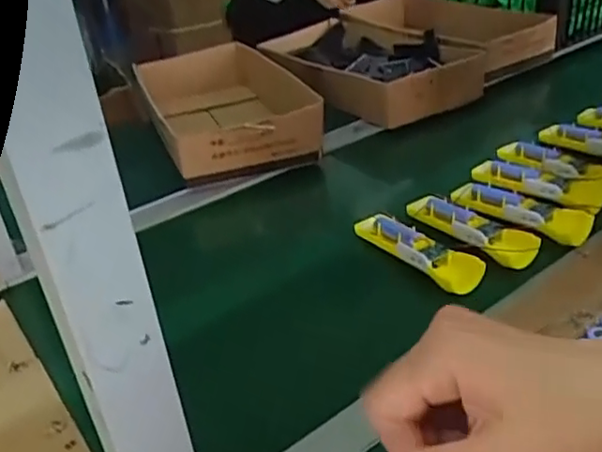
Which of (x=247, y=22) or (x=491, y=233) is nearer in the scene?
(x=491, y=233)

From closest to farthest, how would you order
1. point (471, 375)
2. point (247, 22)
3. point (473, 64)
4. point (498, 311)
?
1. point (471, 375)
2. point (498, 311)
3. point (473, 64)
4. point (247, 22)

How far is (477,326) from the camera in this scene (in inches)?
10.23

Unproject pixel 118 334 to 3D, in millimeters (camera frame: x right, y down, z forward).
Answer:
(-87, 52, 292)

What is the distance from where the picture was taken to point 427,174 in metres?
0.97

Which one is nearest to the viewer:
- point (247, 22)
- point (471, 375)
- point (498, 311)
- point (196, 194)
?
point (471, 375)

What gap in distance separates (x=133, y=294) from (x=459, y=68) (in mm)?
753

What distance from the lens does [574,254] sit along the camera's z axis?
2.104 ft

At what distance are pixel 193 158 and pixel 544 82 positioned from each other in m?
0.66

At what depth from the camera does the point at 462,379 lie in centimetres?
24.2

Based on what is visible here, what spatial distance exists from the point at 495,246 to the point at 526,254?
0.04m

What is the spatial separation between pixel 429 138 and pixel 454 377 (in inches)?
29.23

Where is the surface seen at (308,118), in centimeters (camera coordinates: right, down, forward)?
(1.1, -14.2, 81.0)

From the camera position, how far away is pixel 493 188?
0.73 metres

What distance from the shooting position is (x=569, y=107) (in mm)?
1135

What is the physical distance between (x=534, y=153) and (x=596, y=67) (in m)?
0.46

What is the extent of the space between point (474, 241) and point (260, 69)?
49.0 centimetres

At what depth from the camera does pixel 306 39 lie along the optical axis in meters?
1.14

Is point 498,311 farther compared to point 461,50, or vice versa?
point 461,50

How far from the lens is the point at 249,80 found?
1.02 metres

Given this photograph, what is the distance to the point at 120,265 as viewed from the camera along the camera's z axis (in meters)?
0.28

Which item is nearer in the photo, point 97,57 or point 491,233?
point 491,233

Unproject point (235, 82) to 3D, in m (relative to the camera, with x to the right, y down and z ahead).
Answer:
(-0.111, -0.244, 1.044)
